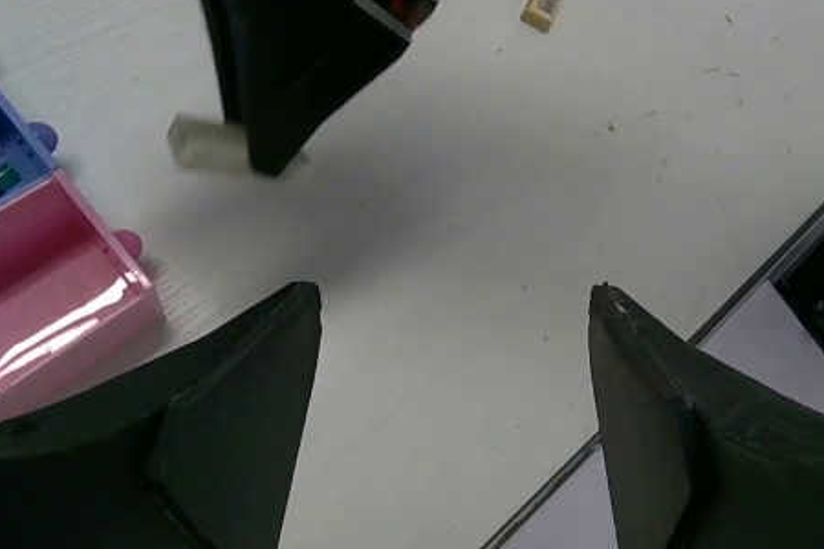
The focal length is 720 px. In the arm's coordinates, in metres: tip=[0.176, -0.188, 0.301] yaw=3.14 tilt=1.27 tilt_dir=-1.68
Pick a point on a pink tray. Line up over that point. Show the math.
Pink tray: at (21, 302)
Spot straight below the gripper: (297, 423)
Error right in the image ≈ -0.150 m
Error up in the image ≈ 0.056 m
Image right, in the arm's axes = (cos(yaw), sin(yaw)) = (cos(3.14), sin(3.14)) = (-1.000, 0.002)
Image up, in the arm's axes = (-sin(yaw), cos(yaw)) = (-0.002, -1.000)
Move = error right × image right + error up × image up = -0.150 × (-1.000, 0.002) + 0.056 × (-0.002, -1.000) = (0.150, -0.056) m
Target = tip + move = (0.176, -0.188) + (0.150, -0.056) = (0.326, -0.244) m
Distance to move = √(0.150² + (-0.056)²) = 0.160 m
Lined up already (within 0.02 m)? 0.160 ≥ 0.02, so no
